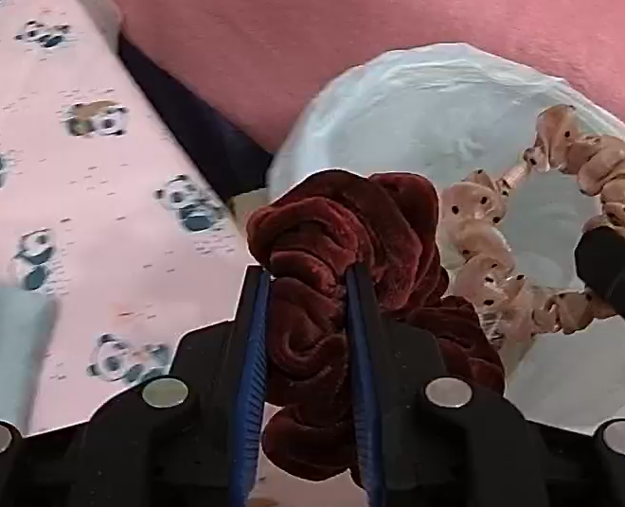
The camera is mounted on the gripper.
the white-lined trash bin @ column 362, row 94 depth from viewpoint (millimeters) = 310
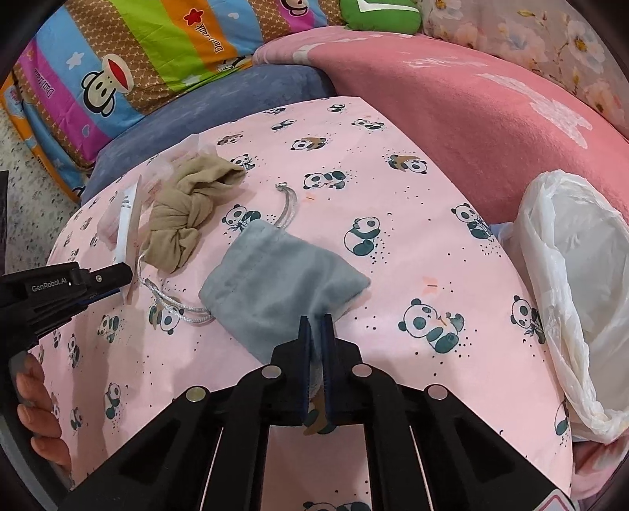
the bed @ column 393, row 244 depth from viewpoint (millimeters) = 149
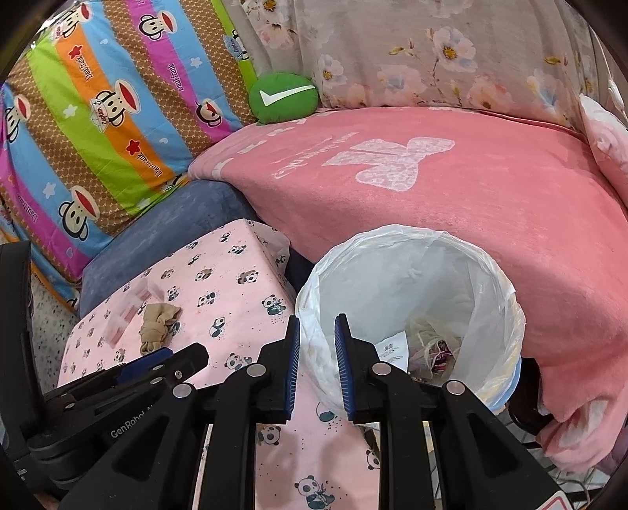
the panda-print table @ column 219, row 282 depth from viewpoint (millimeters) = 375
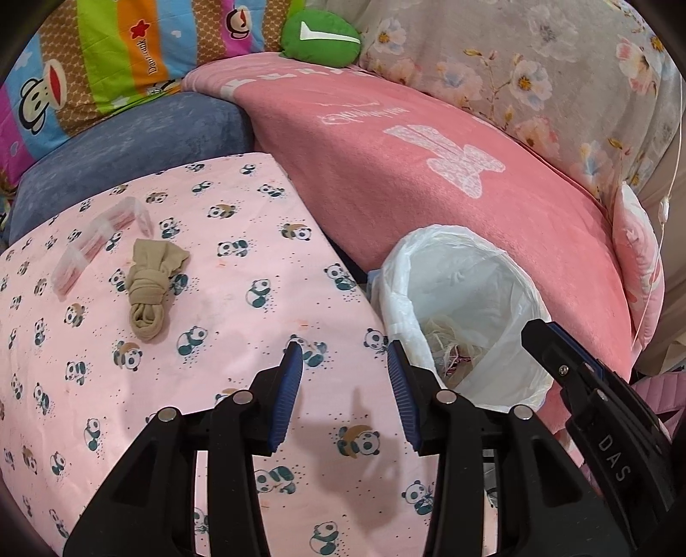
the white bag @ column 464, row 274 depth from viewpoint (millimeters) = 380
